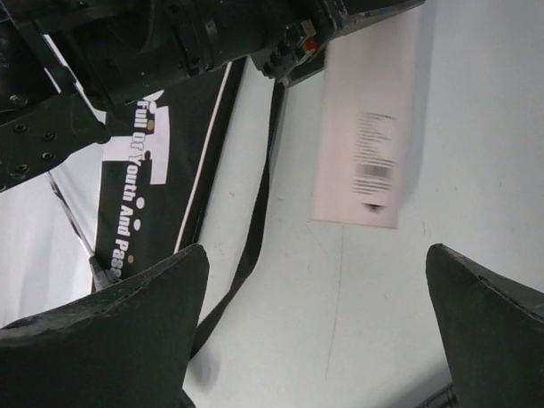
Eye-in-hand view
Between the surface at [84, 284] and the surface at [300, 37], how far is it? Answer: 41.3 cm
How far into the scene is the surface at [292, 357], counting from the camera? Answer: 33.7 cm
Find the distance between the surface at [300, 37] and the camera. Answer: 21.8 cm
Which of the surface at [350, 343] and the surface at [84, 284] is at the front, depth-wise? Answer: the surface at [350, 343]
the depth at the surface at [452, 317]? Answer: 11.4 cm
